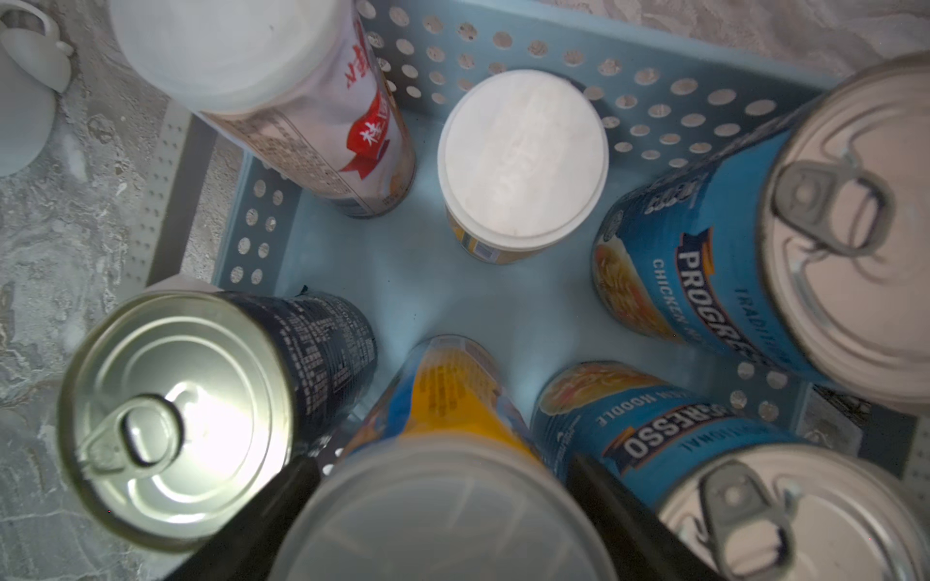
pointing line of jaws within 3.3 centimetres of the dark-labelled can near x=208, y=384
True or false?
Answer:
False
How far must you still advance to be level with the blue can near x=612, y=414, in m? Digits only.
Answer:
0.033
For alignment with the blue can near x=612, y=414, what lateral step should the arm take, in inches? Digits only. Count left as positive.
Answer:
-2.5
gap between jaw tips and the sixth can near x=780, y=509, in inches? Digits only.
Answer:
3.5
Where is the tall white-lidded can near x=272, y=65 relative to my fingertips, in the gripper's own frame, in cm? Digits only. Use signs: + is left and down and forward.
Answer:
(+4.8, -9.8, +3.8)
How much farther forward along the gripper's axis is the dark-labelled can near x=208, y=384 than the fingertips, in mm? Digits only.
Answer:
13
